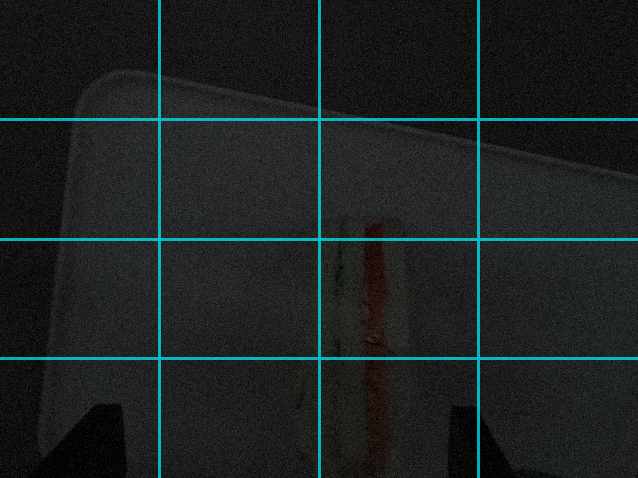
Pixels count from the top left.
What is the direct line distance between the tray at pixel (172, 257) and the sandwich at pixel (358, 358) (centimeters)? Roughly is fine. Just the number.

14

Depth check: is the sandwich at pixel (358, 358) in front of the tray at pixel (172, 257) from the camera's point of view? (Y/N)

Y

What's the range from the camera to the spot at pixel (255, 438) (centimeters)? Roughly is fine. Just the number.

36

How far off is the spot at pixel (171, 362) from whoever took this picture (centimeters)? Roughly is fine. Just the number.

35

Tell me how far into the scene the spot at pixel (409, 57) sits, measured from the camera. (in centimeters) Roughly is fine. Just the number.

31

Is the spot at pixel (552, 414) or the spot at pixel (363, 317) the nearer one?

spot at pixel (363, 317)

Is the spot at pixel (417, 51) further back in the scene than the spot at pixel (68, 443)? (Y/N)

Y

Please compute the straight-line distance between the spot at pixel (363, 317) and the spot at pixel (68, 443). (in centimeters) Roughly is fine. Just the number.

18

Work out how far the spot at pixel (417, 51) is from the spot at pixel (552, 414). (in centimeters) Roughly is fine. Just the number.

24

